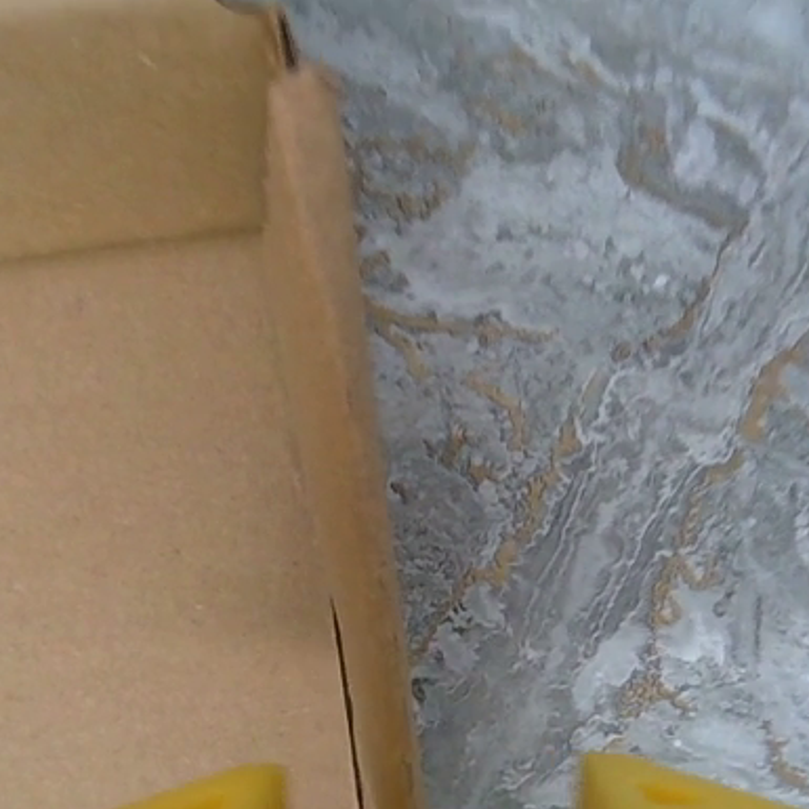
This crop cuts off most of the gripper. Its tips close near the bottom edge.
(1) Is the cardboard @ (72, 543) on the left or right of the gripper as seen in the photo?
[A] left
[B] right
Solution: [A] left
(2) How far in the gripper's pointing direction does the cardboard @ (72, 543) lie beyond the fingertips?
[A] 17.0 cm
[B] 2.8 cm
[C] 5.1 cm
[D] 9.3 cm
Solution: [C] 5.1 cm
(3) Along the hand's up/down axis, how far is the cardboard @ (72, 543) from the gripper's pointing line?
Solution: up: 0.5 cm
